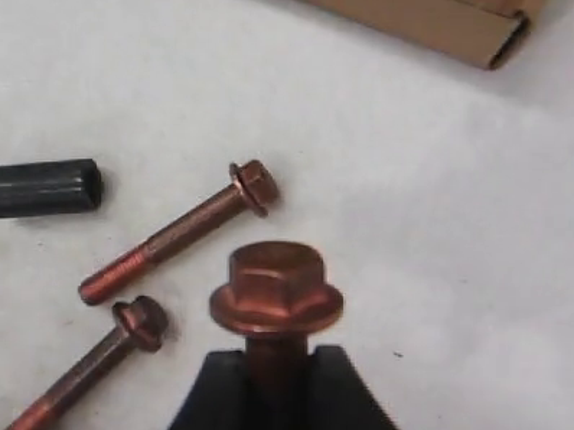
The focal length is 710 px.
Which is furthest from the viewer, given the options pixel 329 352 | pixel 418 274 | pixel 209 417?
pixel 418 274

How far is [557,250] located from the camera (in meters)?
0.256

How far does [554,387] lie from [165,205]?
0.508 feet

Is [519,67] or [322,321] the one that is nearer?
[322,321]

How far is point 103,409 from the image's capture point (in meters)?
0.268

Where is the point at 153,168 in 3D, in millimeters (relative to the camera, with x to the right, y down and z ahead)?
(-51, -18, 271)

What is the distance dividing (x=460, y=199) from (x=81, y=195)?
138mm

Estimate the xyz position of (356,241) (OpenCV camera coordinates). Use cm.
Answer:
(2.6, 1.0, 26.3)

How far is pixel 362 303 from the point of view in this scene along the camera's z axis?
262 millimetres

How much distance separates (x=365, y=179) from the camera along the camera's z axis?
26.4 cm

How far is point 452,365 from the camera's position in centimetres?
25.8

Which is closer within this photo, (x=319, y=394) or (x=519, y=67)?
(x=319, y=394)

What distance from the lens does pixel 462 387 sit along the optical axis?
10.11 inches

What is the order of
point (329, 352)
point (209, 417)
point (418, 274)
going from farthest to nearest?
1. point (418, 274)
2. point (329, 352)
3. point (209, 417)

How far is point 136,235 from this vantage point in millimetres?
270

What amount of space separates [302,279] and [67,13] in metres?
0.216

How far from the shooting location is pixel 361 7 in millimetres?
246

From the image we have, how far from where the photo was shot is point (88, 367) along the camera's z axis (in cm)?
25.4

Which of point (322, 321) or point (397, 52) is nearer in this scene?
point (322, 321)

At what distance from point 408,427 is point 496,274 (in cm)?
6.3

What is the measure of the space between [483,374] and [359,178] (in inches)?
3.25

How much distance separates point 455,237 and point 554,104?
0.060 meters

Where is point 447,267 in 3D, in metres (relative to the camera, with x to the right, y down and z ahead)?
(0.058, 0.019, 0.259)
